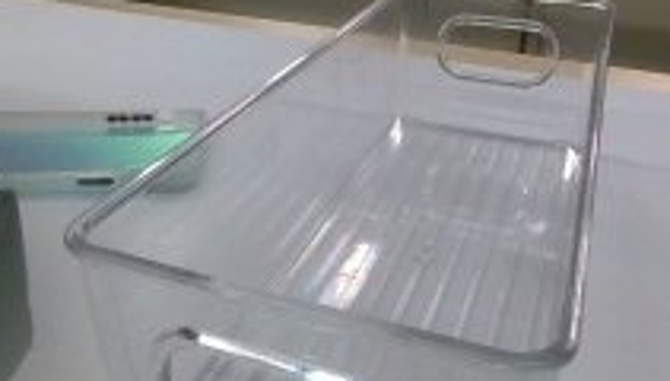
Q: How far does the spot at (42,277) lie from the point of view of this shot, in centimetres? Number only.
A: 24.7
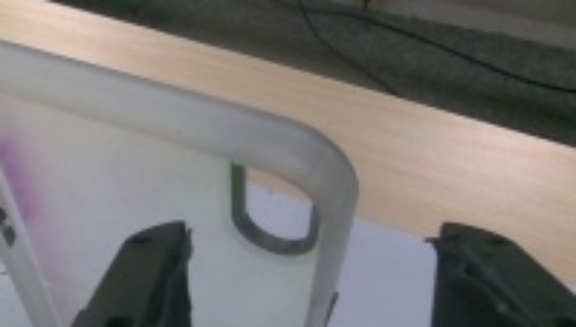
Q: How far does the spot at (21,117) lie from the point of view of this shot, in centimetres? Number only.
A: 10.6
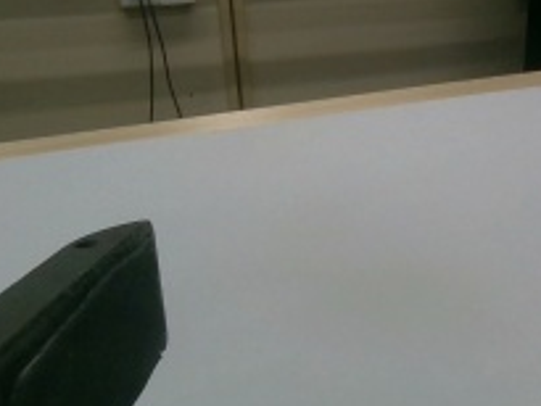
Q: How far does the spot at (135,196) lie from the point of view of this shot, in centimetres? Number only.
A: 36.4
